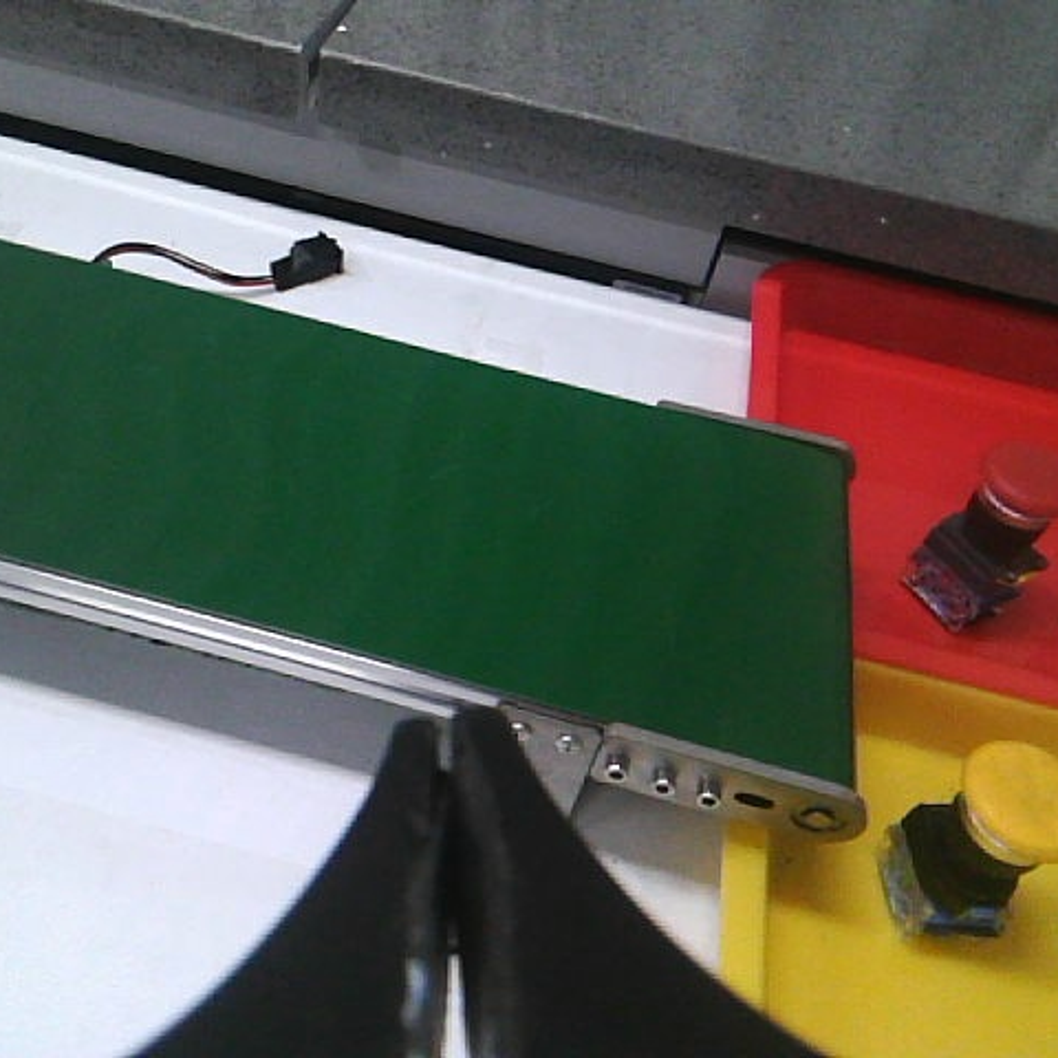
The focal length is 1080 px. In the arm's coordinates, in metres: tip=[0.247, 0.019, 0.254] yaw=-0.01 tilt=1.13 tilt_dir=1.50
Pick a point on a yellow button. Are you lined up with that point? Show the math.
Yellow button: pixel (999, 823)
Where the gripper would land, going straight down: below the image
Offset right in the image ≈ 0.177 m
Offset up in the image ≈ 0.096 m
Image right, in the arm's axes = (cos(yaw), sin(yaw)) = (cos(-0.01), sin(-0.01)) = (1.000, -0.010)
Image up, in the arm's axes = (-sin(yaw), cos(yaw)) = (0.010, 1.000)
Move = offset right × image right + offset up × image up = 0.177 × (1.000, -0.010) + 0.096 × (0.010, 1.000) = (0.178, 0.094) m
New position = tip + move = (0.247, 0.019) + (0.178, 0.094) = (0.425, 0.113) m
Distance to move = √(0.178² + 0.094²) = 0.201 m
Lined up (within 0.02 m)? 0.201 ≥ 0.02, so no
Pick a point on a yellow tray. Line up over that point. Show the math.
Yellow tray: pixel (801, 937)
Where the gripper would land, going straight down: below the image
Offset right in the image ≈ 0.141 m
Offset up in the image ≈ 0.090 m
Image right, in the arm's axes = (cos(yaw), sin(yaw)) = (cos(-0.01), sin(-0.01)) = (1.000, -0.010)
Image up, in the arm's axes = (-sin(yaw), cos(yaw)) = (0.010, 1.000)
Move = offset right × image right + offset up × image up = 0.141 × (1.000, -0.010) + 0.090 × (0.010, 1.000) = (0.142, 0.089) m
New position = tip + move = (0.247, 0.019) + (0.142, 0.089) = (0.389, 0.108) m
Distance to move = √(0.142² + 0.089²) = 0.168 m
Lined up before moving (within 0.02 m)? 0.168 ≥ 0.02, so no
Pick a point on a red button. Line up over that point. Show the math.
Red button: pixel (1006, 494)
Where the gripper would land, going straight down: below the image
Offset right in the image ≈ 0.226 m
Offset up in the image ≈ 0.228 m
Image right, in the arm's axes = (cos(yaw), sin(yaw)) = (cos(-0.01), sin(-0.01)) = (1.000, -0.010)
Image up, in the arm's axes = (-sin(yaw), cos(yaw)) = (0.010, 1.000)
Move = offset right × image right + offset up × image up = 0.226 × (1.000, -0.010) + 0.228 × (0.010, 1.000) = (0.228, 0.226) m
New position = tip + move = (0.247, 0.019) + (0.228, 0.226) = (0.475, 0.245) m
Distance to move = √(0.228² + 0.226²) = 0.321 m
Lined up before moving (within 0.02 m)? 0.321 ≥ 0.02, so no
